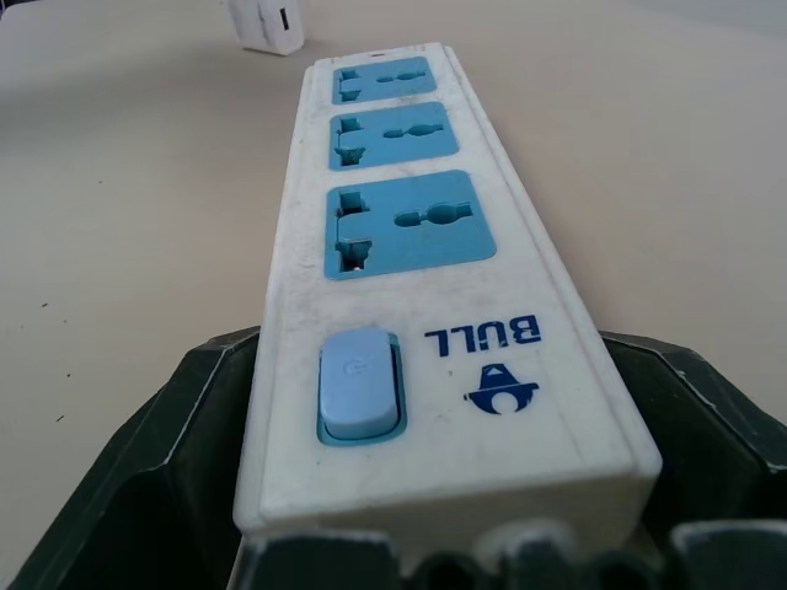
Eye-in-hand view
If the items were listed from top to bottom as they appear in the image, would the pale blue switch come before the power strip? No.
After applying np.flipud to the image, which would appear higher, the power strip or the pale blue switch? The pale blue switch.
